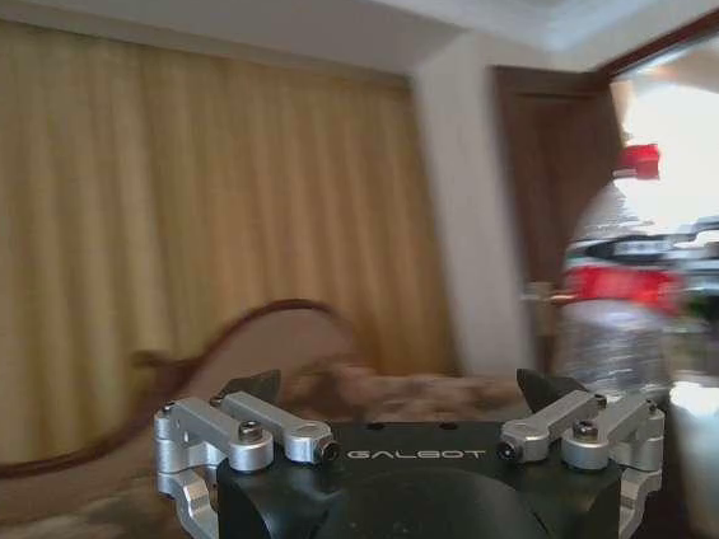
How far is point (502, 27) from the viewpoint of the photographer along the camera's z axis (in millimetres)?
2122

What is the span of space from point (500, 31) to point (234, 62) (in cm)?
114.5

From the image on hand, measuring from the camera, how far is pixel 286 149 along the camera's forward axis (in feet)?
7.168

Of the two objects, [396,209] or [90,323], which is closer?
[90,323]

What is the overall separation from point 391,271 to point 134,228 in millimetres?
1125

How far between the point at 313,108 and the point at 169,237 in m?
0.909

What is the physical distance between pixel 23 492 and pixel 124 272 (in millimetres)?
782

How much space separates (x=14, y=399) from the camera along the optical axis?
60.83 inches

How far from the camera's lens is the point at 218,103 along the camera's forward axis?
80.39 inches

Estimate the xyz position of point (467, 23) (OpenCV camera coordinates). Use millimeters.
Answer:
(441, -1004, 2004)

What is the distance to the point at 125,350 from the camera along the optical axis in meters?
1.724

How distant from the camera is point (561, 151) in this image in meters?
2.009

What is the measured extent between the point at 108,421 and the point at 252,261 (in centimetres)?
75.0

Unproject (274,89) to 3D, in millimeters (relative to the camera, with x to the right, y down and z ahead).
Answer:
(-374, -795, 2206)

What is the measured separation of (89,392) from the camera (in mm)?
1666

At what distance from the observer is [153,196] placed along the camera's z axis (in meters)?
1.817

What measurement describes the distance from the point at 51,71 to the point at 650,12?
7.609ft

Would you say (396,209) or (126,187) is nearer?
(126,187)

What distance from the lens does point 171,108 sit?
1.927 m

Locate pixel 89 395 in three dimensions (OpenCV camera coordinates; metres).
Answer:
(-0.884, 0.415, 1.666)

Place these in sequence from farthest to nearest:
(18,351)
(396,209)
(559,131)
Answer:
(396,209) → (559,131) → (18,351)

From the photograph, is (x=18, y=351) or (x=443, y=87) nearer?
(x=18, y=351)

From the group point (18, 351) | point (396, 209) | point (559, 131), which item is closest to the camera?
point (18, 351)
